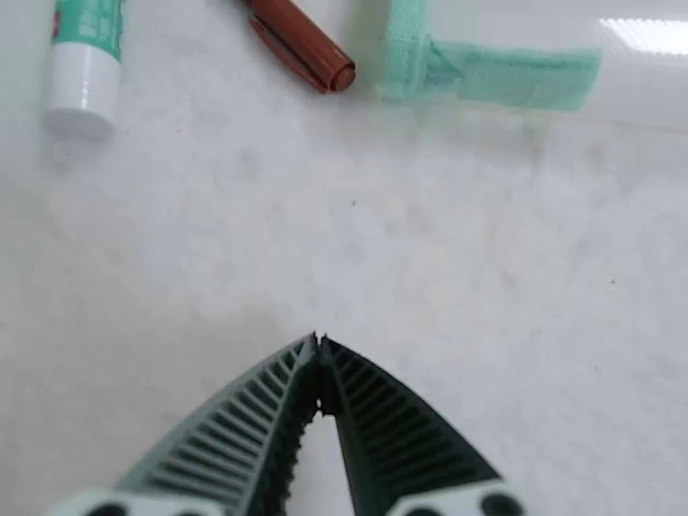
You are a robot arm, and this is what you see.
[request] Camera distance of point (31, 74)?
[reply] 18.2 centimeters
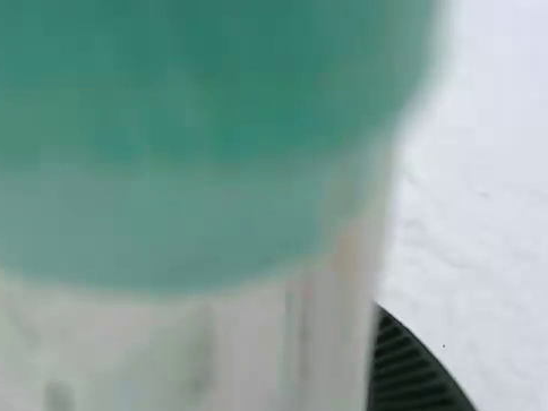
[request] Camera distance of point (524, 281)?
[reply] 24.7 centimeters
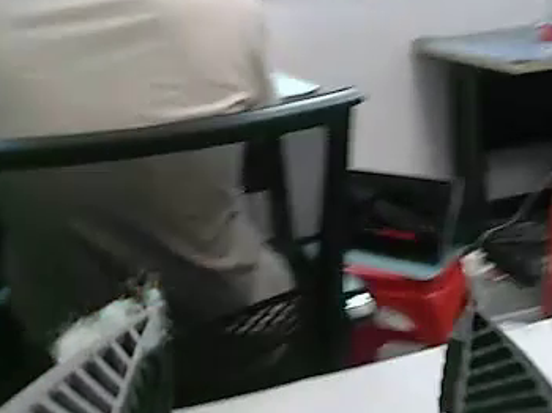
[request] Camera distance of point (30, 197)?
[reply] 70.4 centimeters
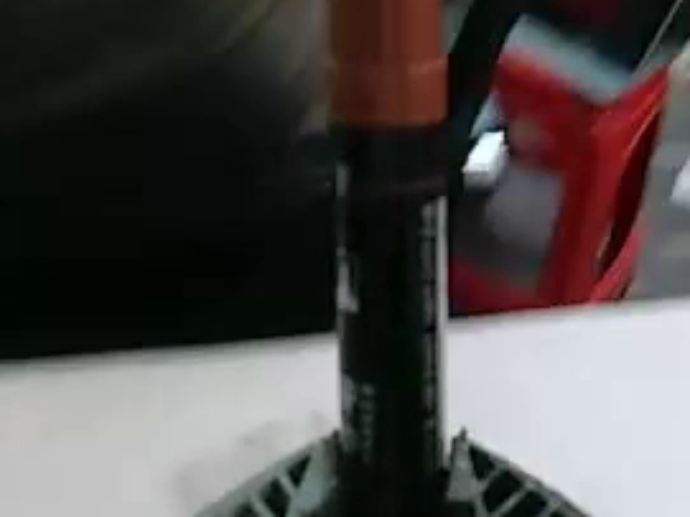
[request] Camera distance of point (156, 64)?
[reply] 70.6 centimeters
